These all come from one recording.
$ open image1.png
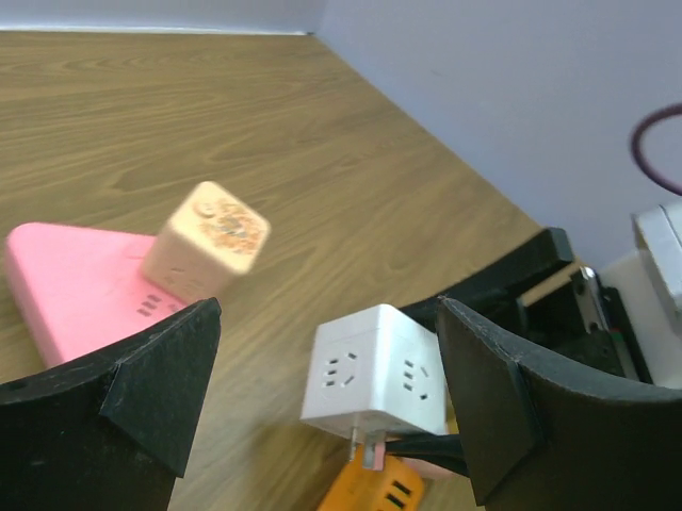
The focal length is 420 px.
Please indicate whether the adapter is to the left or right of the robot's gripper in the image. Left.
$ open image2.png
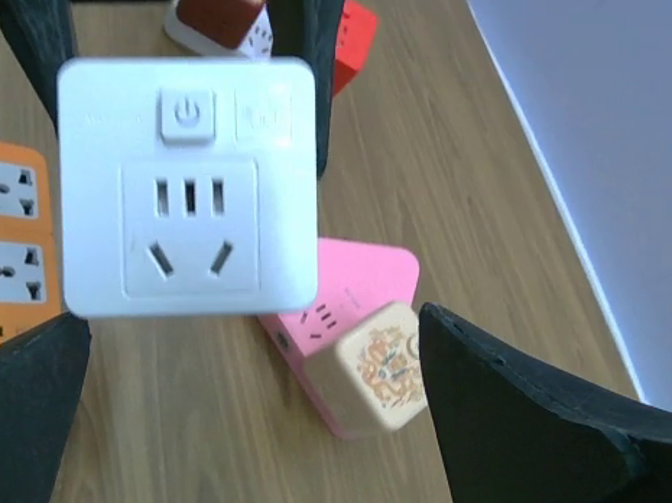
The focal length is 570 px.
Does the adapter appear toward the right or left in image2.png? Left.
